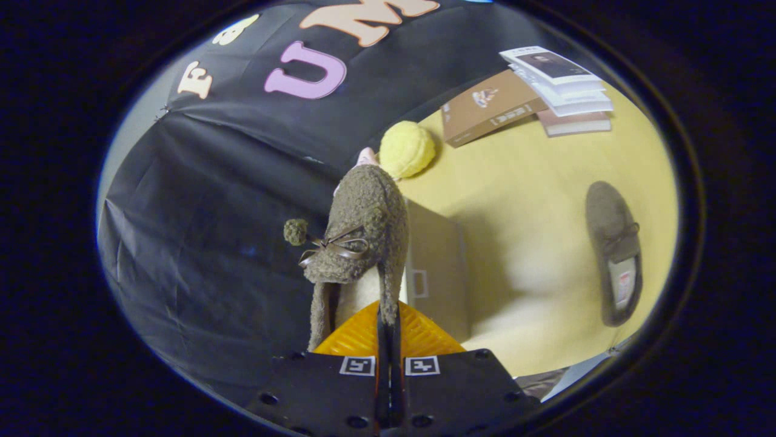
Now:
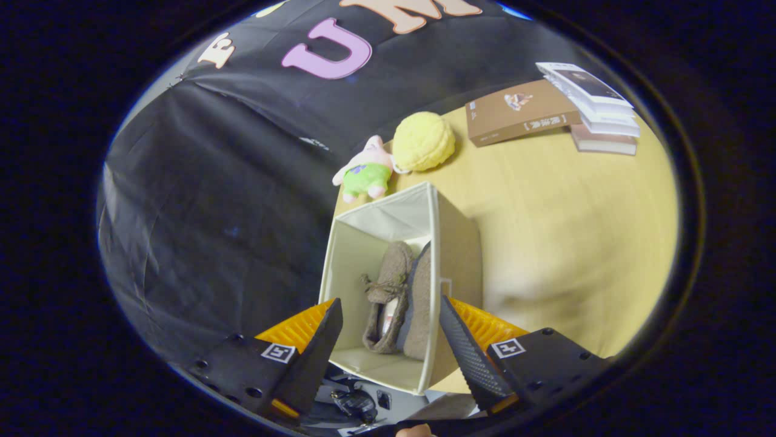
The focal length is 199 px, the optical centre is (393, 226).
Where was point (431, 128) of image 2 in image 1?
[409, 138]
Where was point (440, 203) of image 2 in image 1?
[411, 211]
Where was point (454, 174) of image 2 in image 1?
[437, 176]
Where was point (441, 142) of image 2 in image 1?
[419, 150]
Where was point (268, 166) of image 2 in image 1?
[274, 188]
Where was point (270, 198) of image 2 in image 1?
[280, 216]
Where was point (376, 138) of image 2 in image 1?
[367, 150]
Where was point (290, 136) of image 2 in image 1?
[290, 158]
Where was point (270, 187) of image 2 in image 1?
[279, 206]
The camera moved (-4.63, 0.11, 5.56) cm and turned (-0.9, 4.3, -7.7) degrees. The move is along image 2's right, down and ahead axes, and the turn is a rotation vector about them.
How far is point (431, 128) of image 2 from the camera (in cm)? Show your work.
Match in image 1: (409, 138)
Lens distortion: too large to triangulate
Estimated depth ≈ 39.4 cm
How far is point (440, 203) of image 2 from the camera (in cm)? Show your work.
Match in image 1: (411, 211)
Lens distortion: small
Without the rotation = (411, 211) rotated by (0.9, -4.3, 7.7) degrees = (398, 209)
Parallax in x = 398 − 440 = -42 px
Pixels from centre = 398 − 393 = 5 px
Depth = (focal length × move right − pixels from centre × move ahead) / parallax = (199 × (-4.63) − 5 × 5.56) / (-42) = (-921.37 − 27.8) / (-42) = -949.17 / (-42) = 22.6 cm
